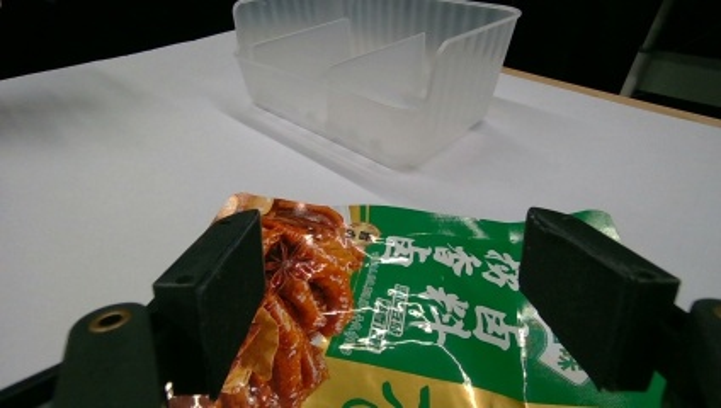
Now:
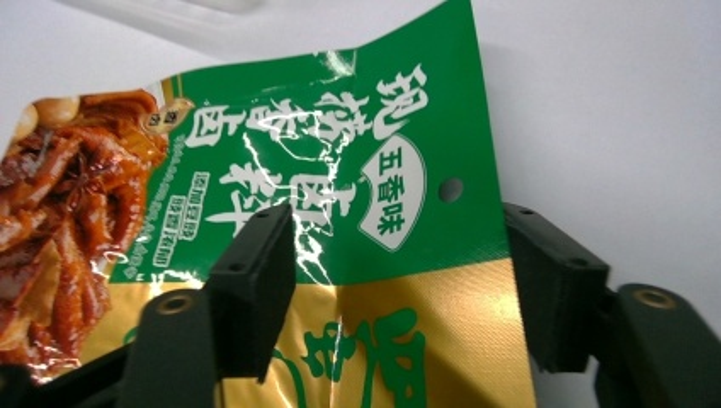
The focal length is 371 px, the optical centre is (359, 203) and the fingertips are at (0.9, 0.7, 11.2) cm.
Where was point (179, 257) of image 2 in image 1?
[390, 348]
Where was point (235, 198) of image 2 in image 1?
[434, 312]
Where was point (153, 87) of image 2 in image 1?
[341, 208]
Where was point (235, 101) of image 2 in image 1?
[417, 237]
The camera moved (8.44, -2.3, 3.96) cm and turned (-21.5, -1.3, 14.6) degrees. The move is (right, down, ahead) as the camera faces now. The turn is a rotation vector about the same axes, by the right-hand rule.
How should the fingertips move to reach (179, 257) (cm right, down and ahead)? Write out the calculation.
In image 1: (390, 348)
Lens distortion: small
Corrected for the turn = (390, 348) rotated by (21.5, 1.3, -14.6) degrees = (413, 191)
Parallax in x = 413 − 179 = 234 px
Pixels from centre = 413 − 359 = 54 px
Depth = (focal length × move right − pixels from centre × move ahead) ÷ parallax = (371 × 8.44 − 54 × 3.96) ÷ 234 = (3131.24 − 213.84) ÷ 234 = 2917.4 ÷ 234 = 12.5 cm
Right of the camera = (x − centre x) × depth ÷ focal length = (179 − 359) × 12.5 ÷ 371 = -6.1 cm
Down from the camera = (y − centre y) × depth ÷ focal length = (257 − 203) × 12.5 ÷ 371 = 1.8 cm
Offset = (right, down, depth) − fingertips = (-6.1, 1.8, 12.5) − (0.9, 0.7, 11.2) = (-7.0, 1.1, 1.3) cm
Between the fingers? no
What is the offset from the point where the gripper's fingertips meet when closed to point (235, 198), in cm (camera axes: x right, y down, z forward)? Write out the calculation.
In image 1: (434, 312)
Lens distortion: small
Corrected for the turn = (434, 312) rotated by (21.5, 1.3, -14.6) degrees = (448, 149)
Parallax in x = 448 − 235 = 213 px
Pixels from centre = 448 − 359 = 89 px
Depth = (focal length × move right − pixels from centre × move ahead) ÷ parallax = (371 × 8.44 − 89 × 3.96) ÷ 213 = (3131.24 − 352.44) ÷ 213 = 2778.8 ÷ 213 = 13.0 cm
Right of the camera = (x − centre x) × depth ÷ focal length = (235 − 359) × 13.0 ÷ 371 = -4.3 cm
Down from the camera = (y − centre y) × depth ÷ focal length = (198 − 203) × 13.0 ÷ 371 = -0.2 cm
Offset = (right, down, depth) − fingertips = (-4.3, -0.2, 13.0) − (0.9, 0.7, 11.2) = (-5.2, -0.9, 1.8) cm
Between the fingers? no
